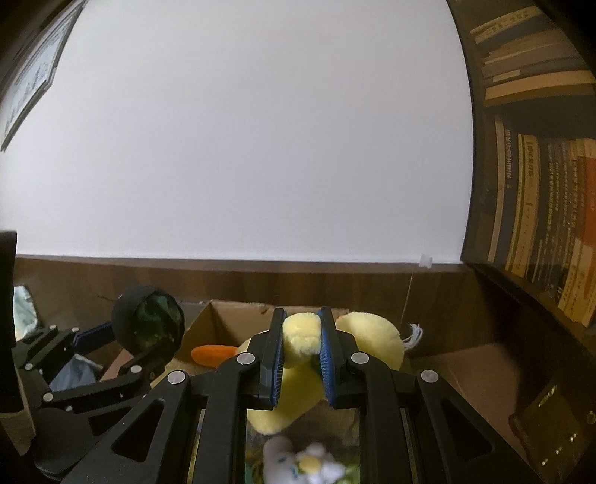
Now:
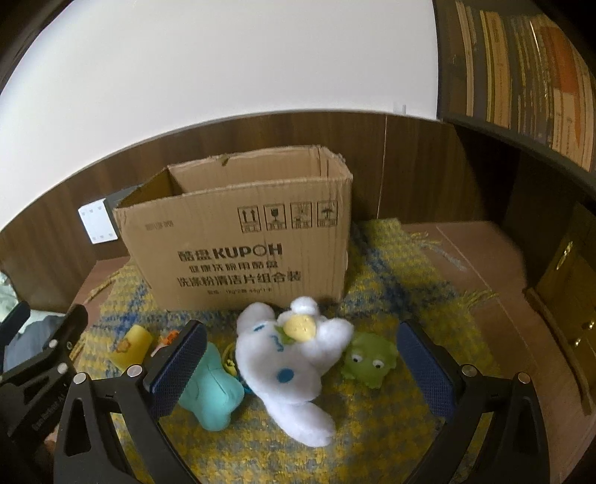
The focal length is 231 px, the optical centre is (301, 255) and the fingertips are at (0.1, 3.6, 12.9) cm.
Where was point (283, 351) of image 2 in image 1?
[297, 478]
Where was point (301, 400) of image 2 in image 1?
out of view
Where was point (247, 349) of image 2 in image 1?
[273, 477]
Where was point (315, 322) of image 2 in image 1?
[321, 462]
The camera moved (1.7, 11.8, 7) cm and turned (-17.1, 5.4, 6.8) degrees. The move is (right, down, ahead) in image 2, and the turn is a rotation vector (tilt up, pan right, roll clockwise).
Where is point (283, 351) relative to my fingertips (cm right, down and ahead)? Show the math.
In image 1: (297, 478)
Lens distortion: too large to triangulate
Estimated depth: about 15.6 cm
Right of the camera: about -1.3 cm
Down from the camera: about 7.0 cm
Offset = (right, down, depth) - fingertips = (-1.3, 7.0, 15.6) - (0.1, 3.6, 12.9) = (-1.4, 3.4, 2.7) cm
Between the fingers? no
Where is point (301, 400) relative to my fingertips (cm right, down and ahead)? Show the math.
In image 1: out of view, so can't triangulate
Estimated depth: about 13.8 cm
Right of the camera: about 0.0 cm
Down from the camera: about 10.1 cm
Offset = (right, down, depth) - fingertips = (0.0, 10.1, 13.8) - (0.1, 3.6, 12.9) = (-0.1, 6.5, 0.9) cm
Between the fingers? no
